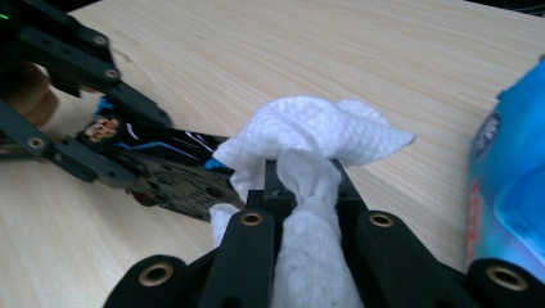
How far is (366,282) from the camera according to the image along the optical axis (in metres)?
0.06

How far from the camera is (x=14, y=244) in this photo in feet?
0.59

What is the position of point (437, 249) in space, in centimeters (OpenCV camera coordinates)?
(9.4, 5.5, 15.8)

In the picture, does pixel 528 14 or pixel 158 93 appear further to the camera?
pixel 528 14

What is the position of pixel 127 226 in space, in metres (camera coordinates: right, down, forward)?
(-0.094, 0.048, 0.182)

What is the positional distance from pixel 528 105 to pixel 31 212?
1.026ft

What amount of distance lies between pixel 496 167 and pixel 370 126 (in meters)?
0.08

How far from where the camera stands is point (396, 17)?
33.0 cm

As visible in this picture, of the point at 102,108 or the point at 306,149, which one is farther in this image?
the point at 102,108

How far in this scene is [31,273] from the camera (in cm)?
16.6

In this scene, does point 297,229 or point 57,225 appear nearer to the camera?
point 297,229

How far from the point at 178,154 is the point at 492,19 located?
0.37m

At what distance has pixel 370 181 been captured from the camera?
189 mm

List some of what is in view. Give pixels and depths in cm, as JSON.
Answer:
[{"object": "wipe", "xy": [315, 128], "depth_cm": 9.3}, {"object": "car", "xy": [160, 154], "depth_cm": 13.9}]

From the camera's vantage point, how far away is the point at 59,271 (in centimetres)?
16.6

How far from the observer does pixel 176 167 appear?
0.14m

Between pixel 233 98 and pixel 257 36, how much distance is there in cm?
11.2

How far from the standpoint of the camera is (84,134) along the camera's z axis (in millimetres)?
146
